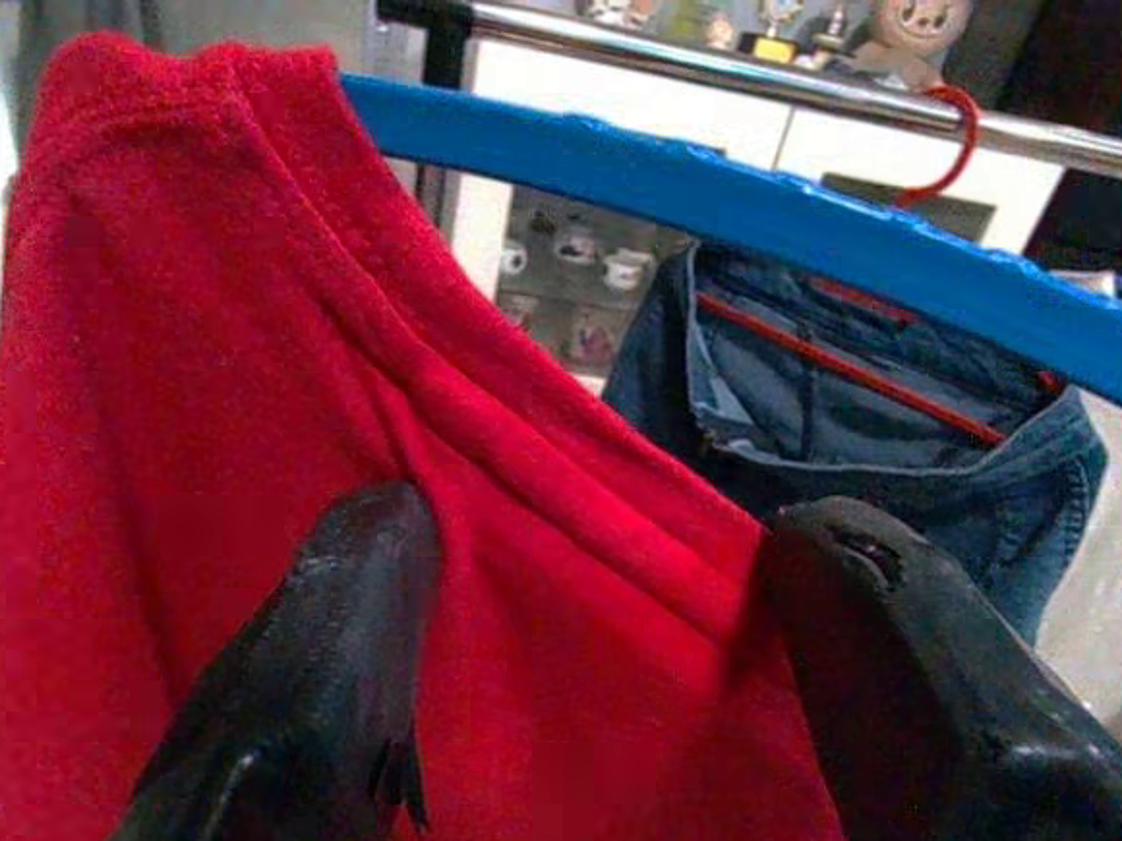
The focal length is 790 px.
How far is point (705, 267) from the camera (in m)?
0.595
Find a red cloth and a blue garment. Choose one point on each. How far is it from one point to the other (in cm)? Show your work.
Red cloth: pixel (246, 337), depth ≈ 9.5 cm
Blue garment: pixel (770, 426), depth ≈ 58.5 cm
Offset in the image plane ≈ 20.7 cm
Depth offset = 58.5 - 9.5 = 49.0 cm
Total distance = sqrt(offset in the image plane^2 + depth offset^2) = sqrt(20.7^2 + 49.0^2) = 53.2 cm
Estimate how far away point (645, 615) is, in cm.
9.8
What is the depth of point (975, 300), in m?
0.087
